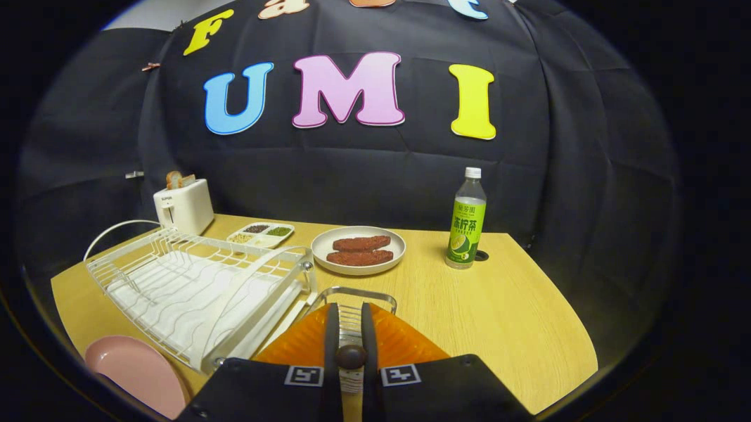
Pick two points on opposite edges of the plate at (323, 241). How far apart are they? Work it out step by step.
Real span ≈ 19.4 cm
Opposite edges: (312, 250), (404, 250)
Span in pixels = 404 − 312 = 92 px
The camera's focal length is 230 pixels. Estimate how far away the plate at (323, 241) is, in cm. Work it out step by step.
Distance = focal length × real span / span in pixels = 230 × 19.4 / 92 = 48.5 cm
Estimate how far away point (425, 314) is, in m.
0.279
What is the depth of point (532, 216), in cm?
68.5
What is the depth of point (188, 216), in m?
0.516
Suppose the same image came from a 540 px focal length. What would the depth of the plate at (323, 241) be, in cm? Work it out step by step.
Distance = focal length × real span / span in pixels = 540 × 19.4 / 92 = 113.9 cm
